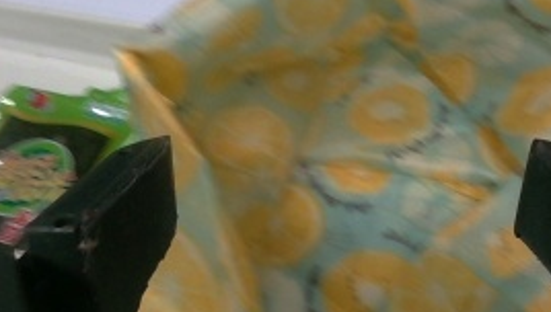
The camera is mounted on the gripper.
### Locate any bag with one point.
(x=401, y=132)

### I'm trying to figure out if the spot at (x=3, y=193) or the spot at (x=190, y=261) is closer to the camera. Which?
The spot at (x=190, y=261).

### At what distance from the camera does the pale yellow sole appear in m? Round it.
There isn't a pale yellow sole in this view.

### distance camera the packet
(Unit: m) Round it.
About 0.27 meters.

